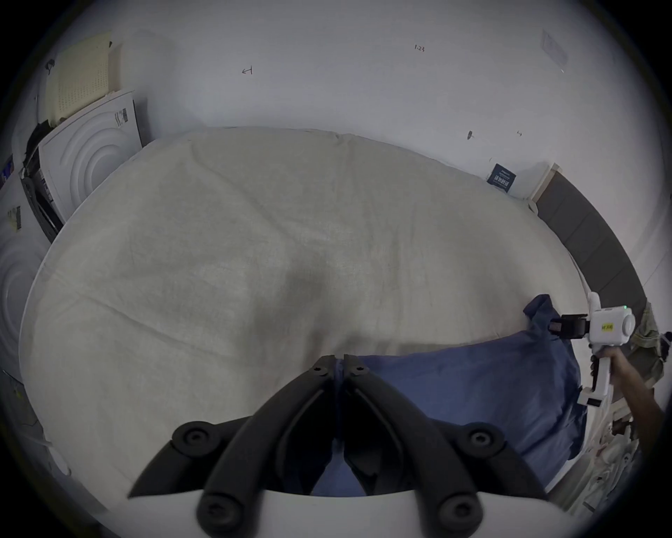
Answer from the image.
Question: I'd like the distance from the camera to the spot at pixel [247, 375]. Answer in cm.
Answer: 16.3 cm

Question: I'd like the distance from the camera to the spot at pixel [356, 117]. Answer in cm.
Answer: 65.9 cm

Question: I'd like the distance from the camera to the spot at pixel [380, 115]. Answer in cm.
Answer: 64.3 cm

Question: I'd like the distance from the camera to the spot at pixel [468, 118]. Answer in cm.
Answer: 57.2 cm

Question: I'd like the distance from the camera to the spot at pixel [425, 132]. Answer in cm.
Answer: 67.0 cm

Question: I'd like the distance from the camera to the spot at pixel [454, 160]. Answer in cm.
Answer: 75.0 cm

